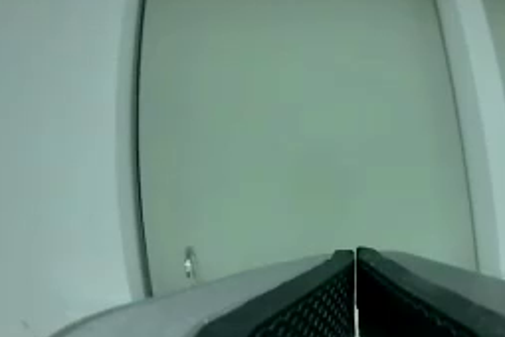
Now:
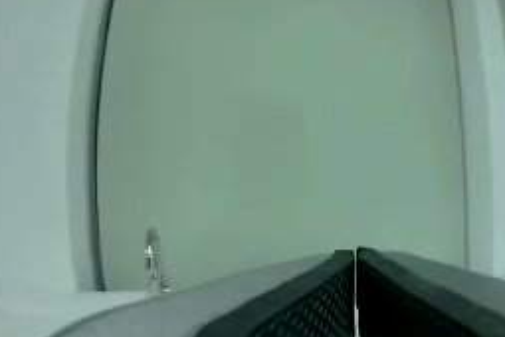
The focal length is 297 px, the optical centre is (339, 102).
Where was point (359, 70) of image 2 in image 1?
[356, 94]
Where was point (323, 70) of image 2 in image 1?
[324, 98]
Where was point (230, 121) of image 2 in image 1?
[248, 151]
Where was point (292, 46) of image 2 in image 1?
[294, 81]
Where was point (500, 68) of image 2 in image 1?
[490, 75]
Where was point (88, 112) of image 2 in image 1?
[130, 154]
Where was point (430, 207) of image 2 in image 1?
[435, 210]
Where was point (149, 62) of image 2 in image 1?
[176, 108]
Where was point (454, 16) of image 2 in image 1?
[444, 31]
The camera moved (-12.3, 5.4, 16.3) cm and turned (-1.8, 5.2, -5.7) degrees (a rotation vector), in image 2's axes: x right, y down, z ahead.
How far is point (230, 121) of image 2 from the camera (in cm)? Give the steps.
In image 1: (248, 151)
Lens distortion: small
With the camera's turn undone = (248, 151) rotated by (1.8, -5.2, 5.7) degrees = (214, 132)
Parallax in x = 214 - 230 = -16 px
Pixels from centre = 214 - 339 = -125 px
Depth = (focal length × move right - pixels from centre × move ahead) / parallax = (297 × (-12.3) - (-125) × 16.3) / (-16) = (-3653.1 - (-2037.5)) / (-16) = -1615.6 / (-16) = 101.0 cm
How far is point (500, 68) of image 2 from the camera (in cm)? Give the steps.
In image 1: (490, 75)
Lens distortion: too large to triangulate
Estimated depth ≈ 140.1 cm
